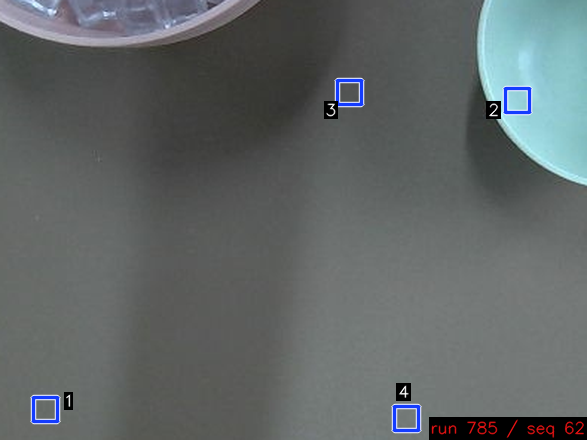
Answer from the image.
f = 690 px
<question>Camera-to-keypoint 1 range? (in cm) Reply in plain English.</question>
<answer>The picture puts keypoint 1 at a depth of 40.8 cm.</answer>
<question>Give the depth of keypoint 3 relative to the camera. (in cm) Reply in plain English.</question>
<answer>The range from the camera to keypoint 3 is 37.7 cm.</answer>
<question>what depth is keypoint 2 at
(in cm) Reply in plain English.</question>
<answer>The camera sees keypoint 2 at a depth of 34.5 cm.</answer>
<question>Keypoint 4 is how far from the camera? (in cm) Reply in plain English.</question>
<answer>The z-distance from the camera to keypoint 4 is 38.0 cm.</answer>
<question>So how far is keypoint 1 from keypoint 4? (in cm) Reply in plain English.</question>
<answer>In the real scene, keypoint 1 and keypoint 4 are separated by 20.5 cm, point to point.</answer>
